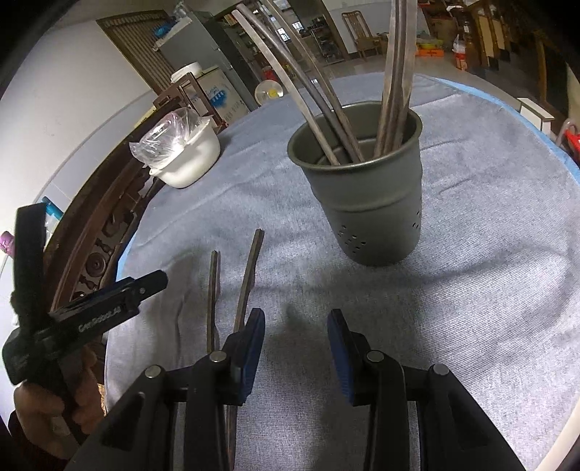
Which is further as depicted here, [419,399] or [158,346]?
[158,346]

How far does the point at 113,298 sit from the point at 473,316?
0.24m

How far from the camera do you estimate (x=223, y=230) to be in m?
0.28

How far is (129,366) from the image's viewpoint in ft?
0.75

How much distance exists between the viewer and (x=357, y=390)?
0.07m

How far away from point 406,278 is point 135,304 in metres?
0.20

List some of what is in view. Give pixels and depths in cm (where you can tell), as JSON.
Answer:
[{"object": "dark grey holder cup", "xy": [363, 203], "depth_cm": 11.3}, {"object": "clear plastic bag", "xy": [168, 136]}]

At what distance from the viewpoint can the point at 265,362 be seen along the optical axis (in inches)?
6.49

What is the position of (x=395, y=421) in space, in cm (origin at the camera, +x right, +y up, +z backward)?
(2.9, -4.8, -4.6)

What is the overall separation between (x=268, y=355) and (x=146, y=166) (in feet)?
2.23

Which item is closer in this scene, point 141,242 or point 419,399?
point 419,399

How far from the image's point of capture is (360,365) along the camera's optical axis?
76mm

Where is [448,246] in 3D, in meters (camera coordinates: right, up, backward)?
(0.124, 0.008, -0.148)

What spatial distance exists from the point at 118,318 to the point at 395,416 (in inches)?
6.20

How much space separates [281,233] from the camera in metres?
0.23

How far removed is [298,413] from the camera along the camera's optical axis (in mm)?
132

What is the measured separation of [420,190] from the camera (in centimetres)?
11.9

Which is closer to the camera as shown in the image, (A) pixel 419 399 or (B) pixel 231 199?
(A) pixel 419 399
